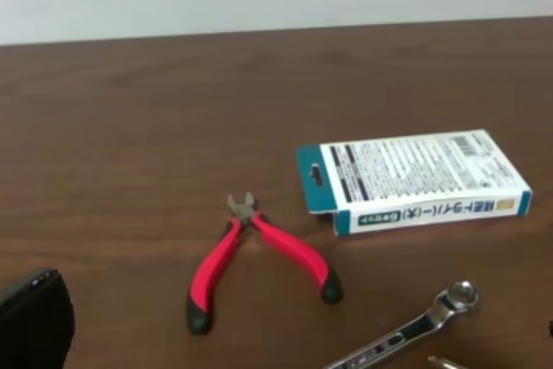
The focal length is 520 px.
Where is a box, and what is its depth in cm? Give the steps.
Location: (428, 178)
Edges: (304, 193), (513, 168)
Size in pixels = √((513 - 304)² + (193 - 168)²) = 210 px
True size ≈ 14.6 cm
Distance = focal length · true size / size in pixels = 520 · 14.6 / 210 = 36.2 cm
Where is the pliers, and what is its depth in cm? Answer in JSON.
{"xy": [247, 217], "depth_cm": 34.2}
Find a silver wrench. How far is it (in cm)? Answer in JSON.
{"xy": [457, 299], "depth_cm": 28.8}
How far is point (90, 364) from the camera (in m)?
0.264
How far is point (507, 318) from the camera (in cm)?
28.3
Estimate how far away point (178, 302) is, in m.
0.295
